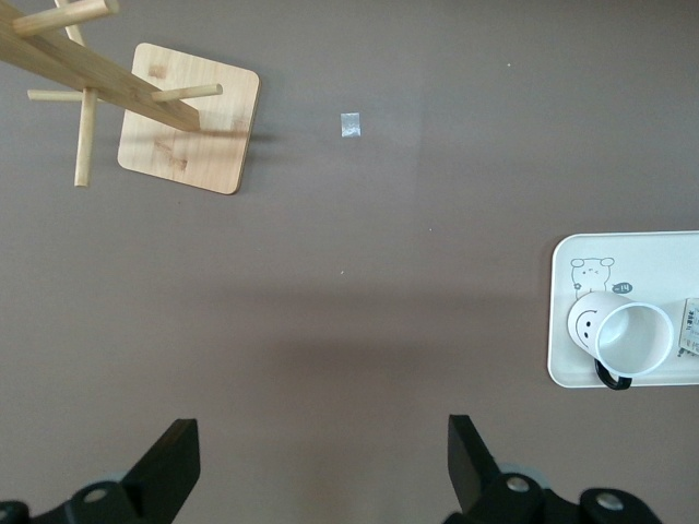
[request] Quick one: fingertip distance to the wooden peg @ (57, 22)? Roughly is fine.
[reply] 27 centimeters.
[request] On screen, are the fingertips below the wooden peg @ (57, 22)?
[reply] Yes.
